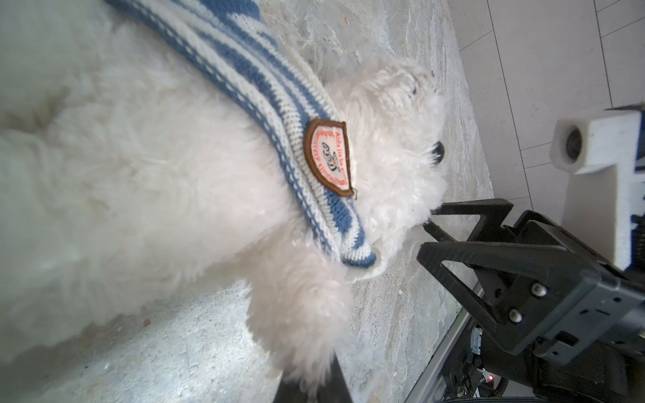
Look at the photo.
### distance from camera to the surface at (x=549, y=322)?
5.2 inches

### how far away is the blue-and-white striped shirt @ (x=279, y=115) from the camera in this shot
3.5 inches

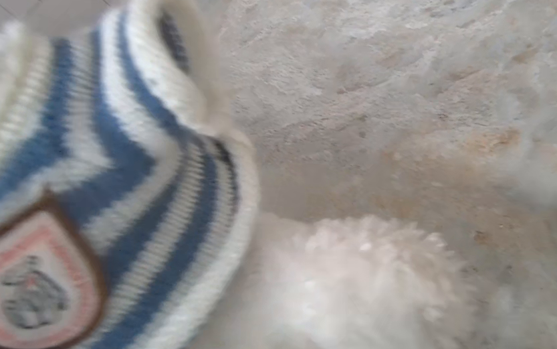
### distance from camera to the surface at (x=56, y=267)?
4.9 inches

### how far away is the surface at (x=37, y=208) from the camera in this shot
4.7 inches

